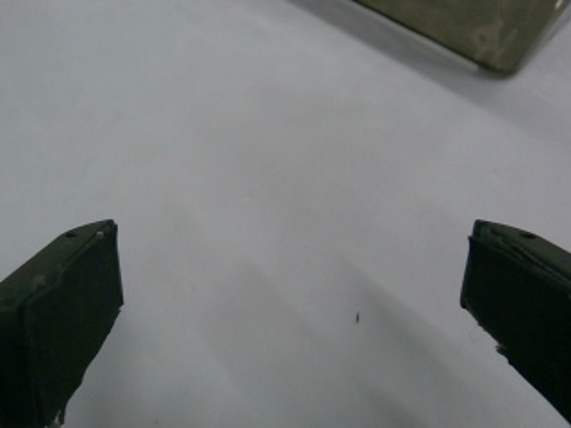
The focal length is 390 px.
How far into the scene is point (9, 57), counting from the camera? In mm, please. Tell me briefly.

Close to 176 mm.

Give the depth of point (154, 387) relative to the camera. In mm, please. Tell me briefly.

Point (154, 387) sits about 111 mm away.

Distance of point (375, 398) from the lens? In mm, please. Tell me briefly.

Approximately 113 mm.

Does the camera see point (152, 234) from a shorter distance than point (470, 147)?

Yes.

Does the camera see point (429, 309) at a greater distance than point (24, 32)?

No.

